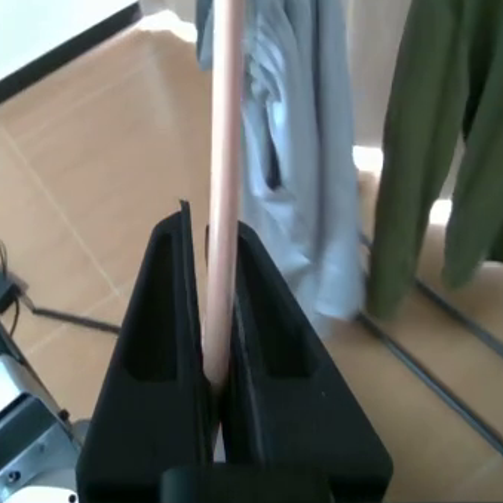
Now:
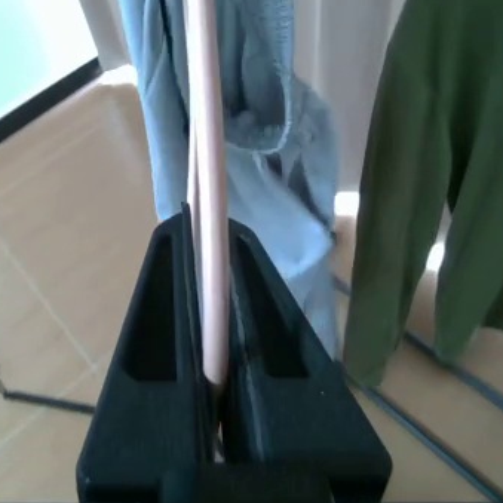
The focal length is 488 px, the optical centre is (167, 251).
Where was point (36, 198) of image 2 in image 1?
[70, 135]
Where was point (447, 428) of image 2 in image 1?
[440, 363]
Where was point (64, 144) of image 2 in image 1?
[100, 86]
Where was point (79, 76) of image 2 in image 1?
[119, 19]
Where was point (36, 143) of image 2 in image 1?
[73, 83]
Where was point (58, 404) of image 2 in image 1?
[82, 322]
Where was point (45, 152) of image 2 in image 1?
[81, 92]
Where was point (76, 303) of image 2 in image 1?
[103, 234]
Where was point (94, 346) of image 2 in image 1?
[118, 274]
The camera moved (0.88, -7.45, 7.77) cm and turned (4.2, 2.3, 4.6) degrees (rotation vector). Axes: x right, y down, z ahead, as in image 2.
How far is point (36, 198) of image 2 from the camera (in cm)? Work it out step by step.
Same point in image 1: (70, 135)
Lens distortion: small
With the camera's turn undone = (70, 135) rotated by (-4.2, -2.3, -4.6) degrees = (43, 180)
Parallax in y = 180 - 198 = -18 px
Pixels from centre = 180 - 251 = -71 px
Depth = (focal length · move down - pixels from centre · move ahead) / parallax = (488 · (-7.45) - (-71) · 7.77) / (-18) = (-3635.6 - (-551.67)) / (-18) = -3083.93 / (-18) = 171.3 cm
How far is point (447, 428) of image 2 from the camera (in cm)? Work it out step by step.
Same point in image 1: (440, 363)
Lens distortion: small
With the camera's turn undone = (440, 363) rotated by (-4.2, -2.3, -4.6) degrees = (429, 377)
Parallax in y = 377 - 428 = -51 px
Pixels from centre = 377 - 251 = 126 px
Depth = (focal length · move down - pixels from centre · move ahead) / parallax = (488 · (-7.45) - 126 · 7.77) / (-51) = (-3635.6 - 979.02) / (-51) = -4614.62 / (-51) = 90.5 cm
